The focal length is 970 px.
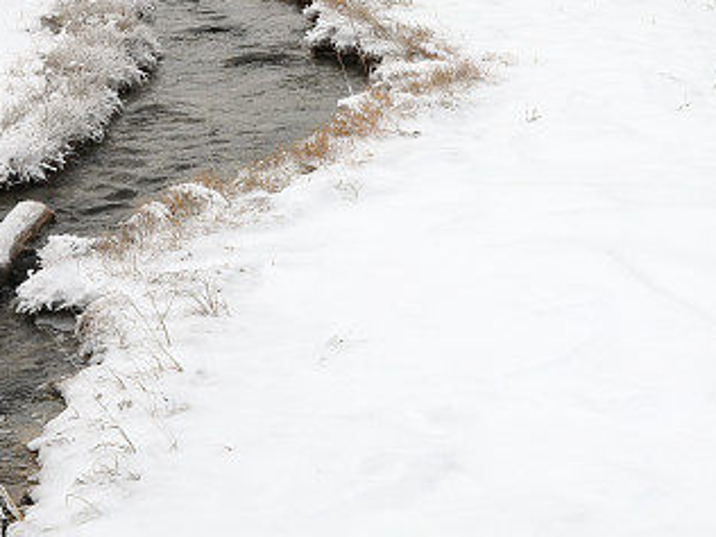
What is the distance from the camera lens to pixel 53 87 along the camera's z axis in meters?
12.0

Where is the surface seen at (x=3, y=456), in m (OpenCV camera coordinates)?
(-2.15, 1.13, 6.50)

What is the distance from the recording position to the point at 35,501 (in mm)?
5948

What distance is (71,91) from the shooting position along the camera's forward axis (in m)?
11.9

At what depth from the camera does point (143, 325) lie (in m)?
7.29

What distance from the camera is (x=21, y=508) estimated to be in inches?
232

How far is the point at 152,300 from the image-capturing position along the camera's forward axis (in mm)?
7514

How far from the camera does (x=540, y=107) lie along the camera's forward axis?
10.5 meters

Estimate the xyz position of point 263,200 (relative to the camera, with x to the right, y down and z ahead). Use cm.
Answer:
(-83, -65, 908)

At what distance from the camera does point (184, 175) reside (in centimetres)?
1036

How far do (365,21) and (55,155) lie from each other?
5.24 m

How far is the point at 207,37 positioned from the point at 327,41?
2.04 meters

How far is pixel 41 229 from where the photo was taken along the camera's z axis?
930 centimetres

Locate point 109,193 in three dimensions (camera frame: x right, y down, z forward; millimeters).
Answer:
(-2439, -786, 10106)
